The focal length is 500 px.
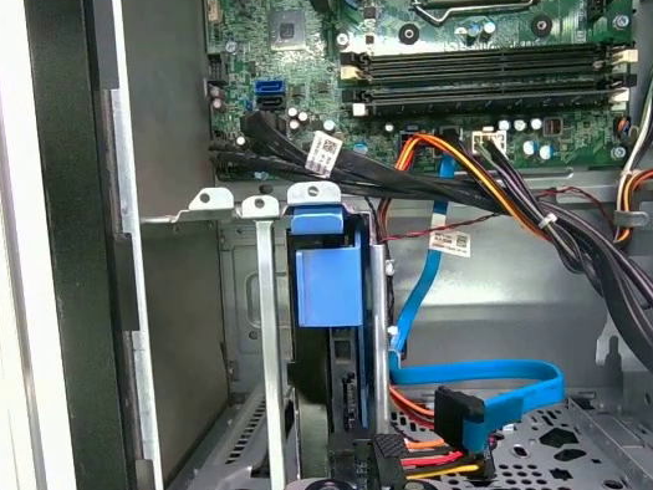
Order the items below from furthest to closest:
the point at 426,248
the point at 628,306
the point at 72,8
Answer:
the point at 426,248 → the point at 628,306 → the point at 72,8

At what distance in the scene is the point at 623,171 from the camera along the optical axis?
0.276m

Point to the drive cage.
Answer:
(261,335)

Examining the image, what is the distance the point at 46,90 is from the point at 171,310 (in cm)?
11.6

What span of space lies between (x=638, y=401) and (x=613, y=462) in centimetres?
6.1

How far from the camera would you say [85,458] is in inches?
6.22

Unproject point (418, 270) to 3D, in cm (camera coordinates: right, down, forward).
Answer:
(6.0, 1.7, 31.9)

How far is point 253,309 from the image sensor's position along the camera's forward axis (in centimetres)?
32.6

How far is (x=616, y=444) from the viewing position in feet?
0.785

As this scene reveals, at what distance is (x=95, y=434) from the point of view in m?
0.157

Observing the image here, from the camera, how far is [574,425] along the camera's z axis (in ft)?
0.930

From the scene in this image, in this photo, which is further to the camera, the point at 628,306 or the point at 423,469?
the point at 628,306

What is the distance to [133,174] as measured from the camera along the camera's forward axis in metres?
0.157

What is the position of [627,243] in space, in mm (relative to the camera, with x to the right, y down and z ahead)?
(165, -1, 266)

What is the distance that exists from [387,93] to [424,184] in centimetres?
7.4

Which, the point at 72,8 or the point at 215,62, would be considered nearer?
the point at 72,8

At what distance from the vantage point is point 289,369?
17.2cm

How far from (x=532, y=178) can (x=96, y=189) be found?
24.4cm
